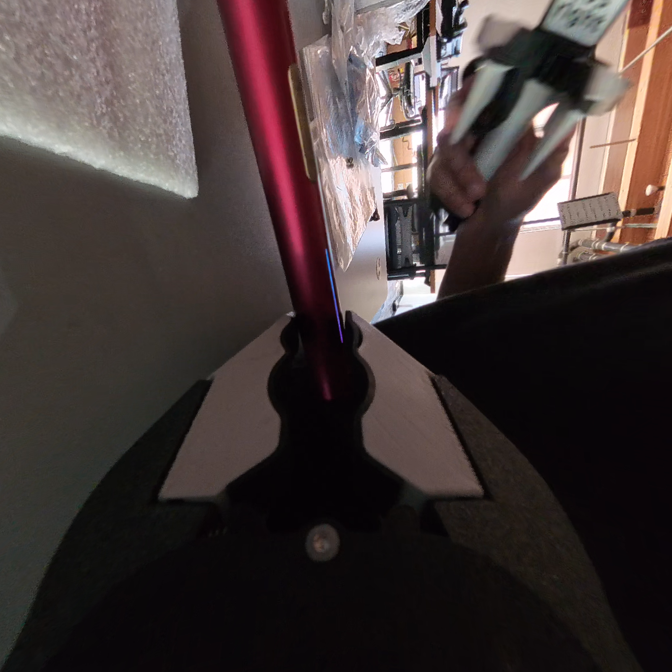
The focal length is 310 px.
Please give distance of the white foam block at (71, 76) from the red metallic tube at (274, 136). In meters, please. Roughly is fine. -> Approx. 0.05 m
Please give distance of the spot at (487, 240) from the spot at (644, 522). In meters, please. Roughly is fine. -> Approx. 0.25 m
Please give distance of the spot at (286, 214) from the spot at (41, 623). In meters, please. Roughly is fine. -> Approx. 0.11 m
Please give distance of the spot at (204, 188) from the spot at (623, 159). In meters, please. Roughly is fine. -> Approx. 6.28 m
